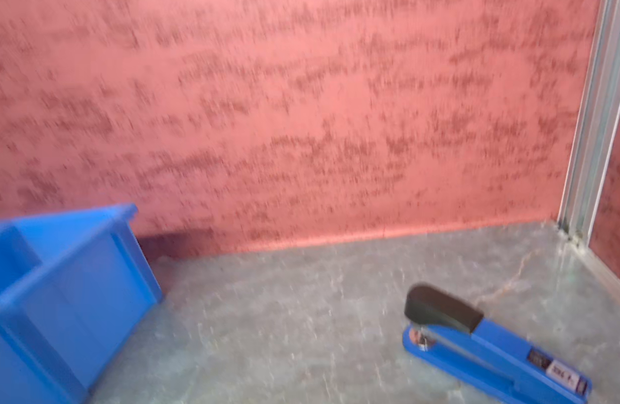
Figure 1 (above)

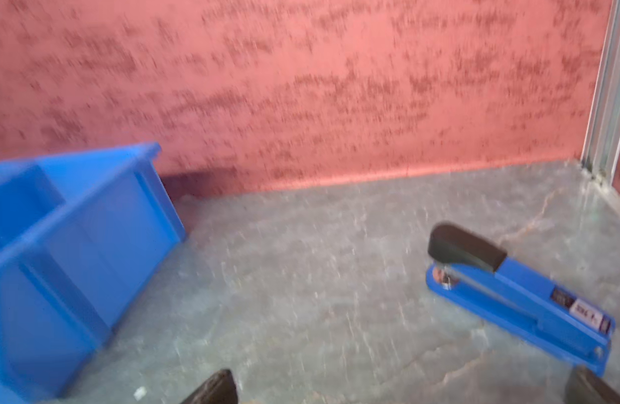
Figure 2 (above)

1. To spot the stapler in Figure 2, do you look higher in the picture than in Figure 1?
Yes.
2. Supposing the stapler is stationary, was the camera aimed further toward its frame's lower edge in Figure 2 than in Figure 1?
Yes.
